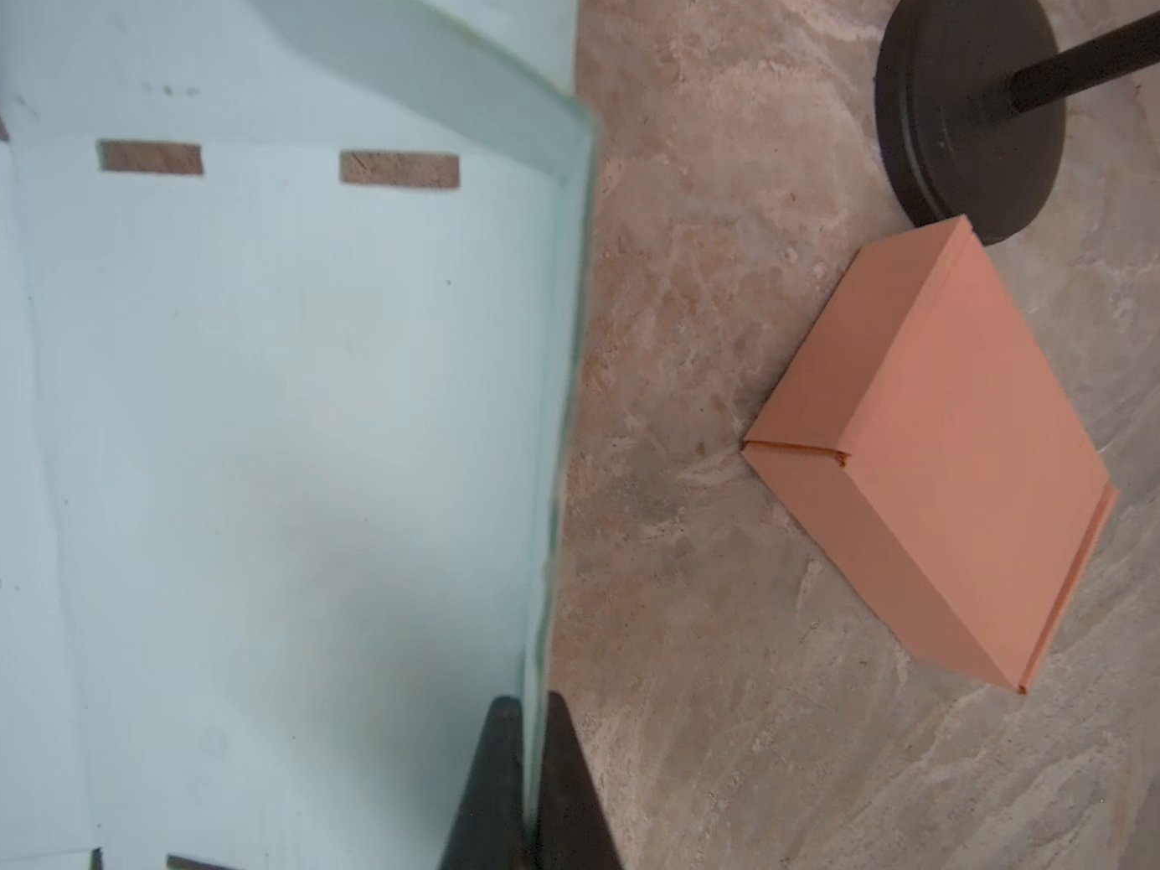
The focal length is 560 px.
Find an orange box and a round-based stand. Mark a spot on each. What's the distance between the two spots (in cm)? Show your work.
Orange box: pixel (920, 448), depth ≈ 19.8 cm
Round-based stand: pixel (971, 155), depth ≈ 24.4 cm
Offset across the image ≈ 12.8 cm
Depth offset = 24.4 - 19.8 = 4.6 cm
Straight-line distance = √(offset across the image² + depth offset²) = √(12.8² + 4.6²) = 13.6 cm
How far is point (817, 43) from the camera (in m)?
0.230
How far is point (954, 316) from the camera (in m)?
0.203
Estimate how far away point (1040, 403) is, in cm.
22.7
